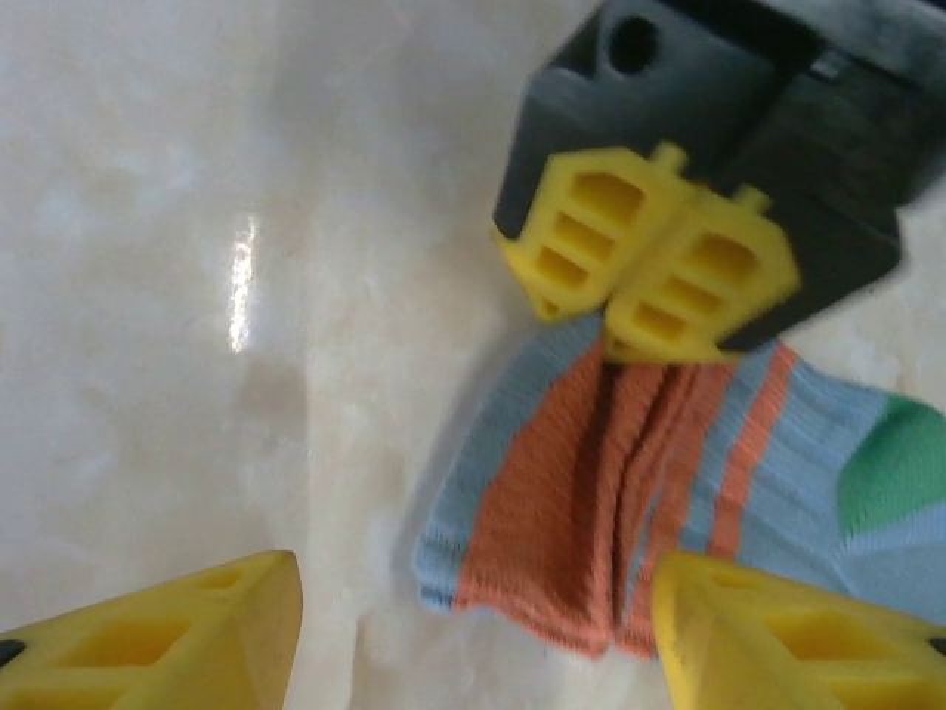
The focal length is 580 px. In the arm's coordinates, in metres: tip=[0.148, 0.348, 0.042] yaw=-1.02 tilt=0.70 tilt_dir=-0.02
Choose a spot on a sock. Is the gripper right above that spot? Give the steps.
Sock: pixel (763, 462)
Where the gripper would land: (425, 553)
Gap right in the picture ≈ 0.093 m
Gap up in the picture ≈ 0.017 m
Picture right, in the arm's axes = (cos(yaw), sin(yaw)) = (cos(-1.02), sin(-1.02)) = (0.523, -0.852)
Picture up, in the arm's axes = (-sin(yaw), cos(yaw)) = (0.852, 0.523)
Move = gap right × picture right + gap up × picture up = 0.093 × (0.523, -0.852) + 0.017 × (0.852, 0.523) = (0.063, -0.070) m
Target = tip + move = (0.148, 0.348) + (0.063, -0.070) = (0.211, 0.278) m
Length of the move = √(0.063² + (-0.070)²) = 0.094 m
Lined up (within 0.02 m)? 0.094 ≥ 0.02, so no
